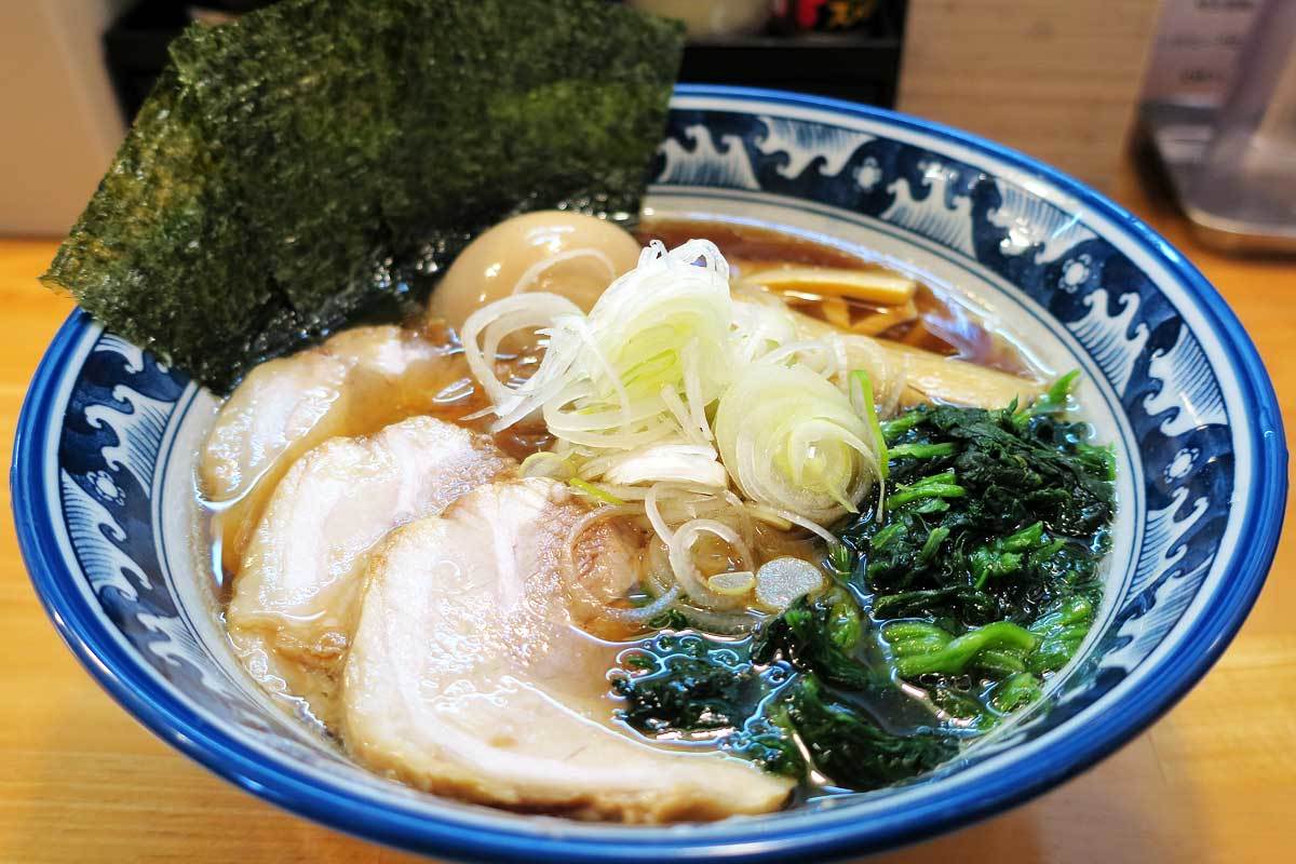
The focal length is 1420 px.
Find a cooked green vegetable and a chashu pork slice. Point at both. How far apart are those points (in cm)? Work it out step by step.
Cooked green vegetable: pixel (909, 609), depth ≈ 22.7 cm
Chashu pork slice: pixel (516, 669), depth ≈ 21.3 cm
Offset across the image ≈ 6.2 cm
Depth offset = 22.7 − 21.3 = 1.4 cm
Distance = √(offset across the image² + depth offset²) = √(6.2² + 1.4²) = 6.4 cm
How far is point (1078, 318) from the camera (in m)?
0.270
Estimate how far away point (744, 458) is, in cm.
23.5
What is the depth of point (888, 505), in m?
0.239
